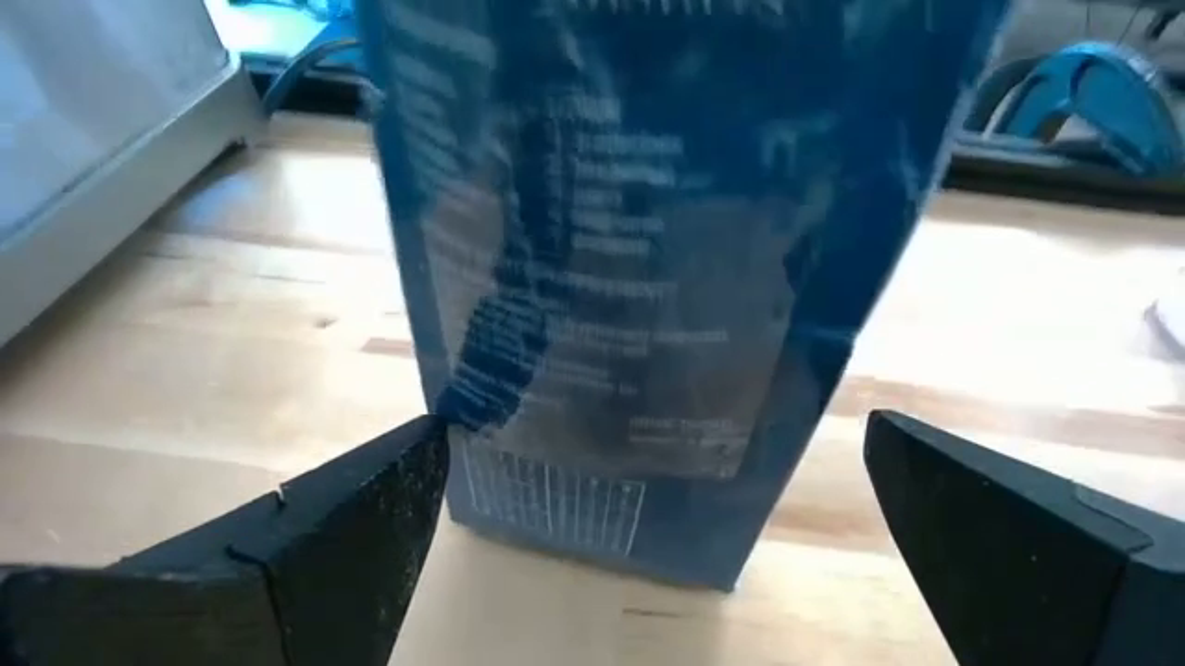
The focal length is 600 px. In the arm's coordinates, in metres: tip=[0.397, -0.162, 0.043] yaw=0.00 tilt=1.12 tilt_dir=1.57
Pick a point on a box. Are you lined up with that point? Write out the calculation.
Box: at (630, 278)
Where the gripper would land if lowered straight down: (660, 436)
Gap right in the image ≈ -0.007 m
Gap up in the image ≈ -0.004 m
Image right, in the arm's axes = (cos(yaw), sin(yaw)) = (cos(0.00), sin(0.00)) = (1.000, 0.000)
Image up, in the arm's axes = (-sin(yaw), cos(yaw)) = (0.000, 1.000)
Move = gap right × image right + gap up × image up = -0.007 × (1.000, 0.000) + (-0.004) × (0.000, 1.000) = (-0.007, -0.004) m
Goal = tip + move = (0.397, -0.162) + (-0.007, -0.004) = (0.390, -0.166) m
Distance to move = √((-0.007)² + (-0.004)²) = 0.008 m
Lined up (within 0.02 m)? 0.008 < 0.02, so yes
